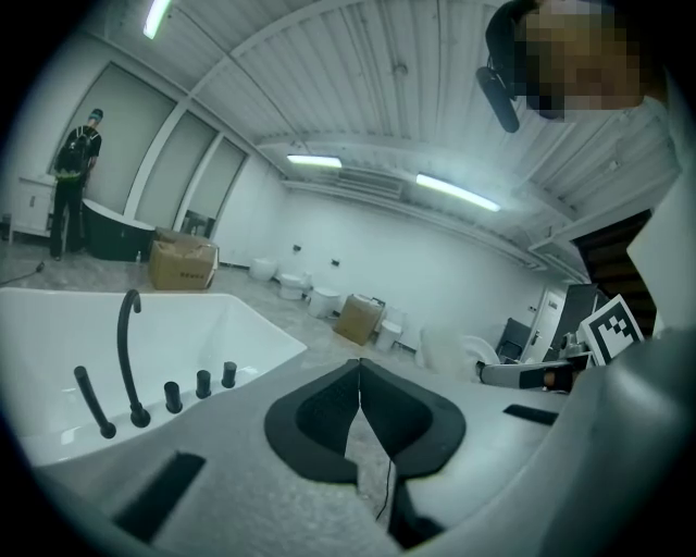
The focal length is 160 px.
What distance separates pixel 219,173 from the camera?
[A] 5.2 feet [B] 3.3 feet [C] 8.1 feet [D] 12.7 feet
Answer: C
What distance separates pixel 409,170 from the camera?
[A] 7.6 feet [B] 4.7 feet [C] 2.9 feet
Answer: A
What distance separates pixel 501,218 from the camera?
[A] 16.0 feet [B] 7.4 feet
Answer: B
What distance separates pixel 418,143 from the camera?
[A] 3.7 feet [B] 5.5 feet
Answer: B
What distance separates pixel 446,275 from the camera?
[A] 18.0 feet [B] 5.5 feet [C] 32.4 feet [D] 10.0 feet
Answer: D
